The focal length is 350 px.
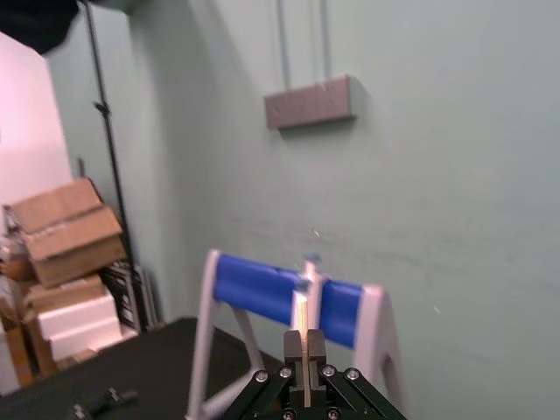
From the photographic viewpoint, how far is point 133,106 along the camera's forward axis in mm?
1534

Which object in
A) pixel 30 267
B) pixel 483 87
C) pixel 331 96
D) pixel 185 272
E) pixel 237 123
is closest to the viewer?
pixel 483 87

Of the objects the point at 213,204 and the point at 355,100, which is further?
the point at 213,204

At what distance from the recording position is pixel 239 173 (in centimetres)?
112.0

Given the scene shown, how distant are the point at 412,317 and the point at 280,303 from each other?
0.47m

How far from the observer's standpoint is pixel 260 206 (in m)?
1.08

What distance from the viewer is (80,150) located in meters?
2.19

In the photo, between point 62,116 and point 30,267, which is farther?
point 62,116

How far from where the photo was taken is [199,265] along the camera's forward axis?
1421mm

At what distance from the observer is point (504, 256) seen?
0.64 metres

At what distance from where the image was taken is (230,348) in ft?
2.55

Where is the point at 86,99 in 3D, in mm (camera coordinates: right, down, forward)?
(-1124, -664, 1947)

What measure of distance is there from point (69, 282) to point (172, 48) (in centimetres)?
122.9

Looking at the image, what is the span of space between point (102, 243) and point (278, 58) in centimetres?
136.0

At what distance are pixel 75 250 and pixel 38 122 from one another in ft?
3.81

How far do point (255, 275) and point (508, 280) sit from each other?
486 millimetres

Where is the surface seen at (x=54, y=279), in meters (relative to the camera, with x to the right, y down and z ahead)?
(-1.104, 0.309, 1.648)

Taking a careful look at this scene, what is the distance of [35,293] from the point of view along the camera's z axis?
5.248 feet

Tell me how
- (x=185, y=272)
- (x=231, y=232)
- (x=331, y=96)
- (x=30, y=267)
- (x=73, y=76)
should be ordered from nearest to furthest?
(x=331, y=96)
(x=231, y=232)
(x=185, y=272)
(x=30, y=267)
(x=73, y=76)

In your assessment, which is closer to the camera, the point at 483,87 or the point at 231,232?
the point at 483,87

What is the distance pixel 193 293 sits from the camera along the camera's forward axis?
4.933 feet

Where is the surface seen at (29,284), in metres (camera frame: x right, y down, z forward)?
(-1.391, 0.379, 1.868)

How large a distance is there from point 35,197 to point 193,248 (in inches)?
33.32
